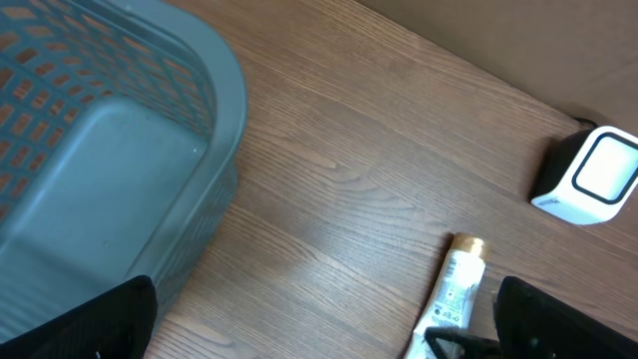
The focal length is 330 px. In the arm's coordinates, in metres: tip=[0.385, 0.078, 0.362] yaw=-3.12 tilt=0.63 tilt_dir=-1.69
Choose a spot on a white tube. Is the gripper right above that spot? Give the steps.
White tube: at (451, 303)
Going straight down, the gripper lands at: (292, 247)
Gap right in the picture ≈ 0.207 m
Gap up in the picture ≈ -0.070 m
Picture right, in the arm's axes = (cos(yaw), sin(yaw)) = (cos(-3.12), sin(-3.12)) = (-1.000, -0.022)
Picture up, in the arm's axes = (-sin(yaw), cos(yaw)) = (0.022, -1.000)
Move = gap right × picture right + gap up × picture up = 0.207 × (-1.000, -0.022) + (-0.070) × (0.022, -1.000) = (-0.209, 0.065) m
New position = tip + move = (0.385, 0.078) + (-0.209, 0.065) = (0.176, 0.143) m
Length of the move = √((-0.209)² + 0.065²) = 0.219 m
Lined up (within 0.02 m)? 0.219 ≥ 0.02, so no
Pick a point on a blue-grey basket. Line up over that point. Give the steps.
Blue-grey basket: at (143, 114)
Going straight down, the gripper lands at: (292, 247)
Gap right in the picture ≈ -0.212 m
Gap up in the picture ≈ 0.182 m
Picture right, in the arm's axes = (cos(yaw), sin(yaw)) = (cos(-3.12), sin(-3.12)) = (-1.000, -0.022)
Picture up, in the arm's axes = (-sin(yaw), cos(yaw)) = (0.022, -1.000)
Move = gap right × picture right + gap up × picture up = -0.212 × (-1.000, -0.022) + 0.182 × (0.022, -1.000) = (0.216, -0.177) m
New position = tip + move = (0.385, 0.078) + (0.216, -0.177) = (0.601, -0.099) m
Length of the move = √(0.216² + (-0.177)²) = 0.279 m
Lined up before the move (within 0.02 m)? 0.279 ≥ 0.02, so no
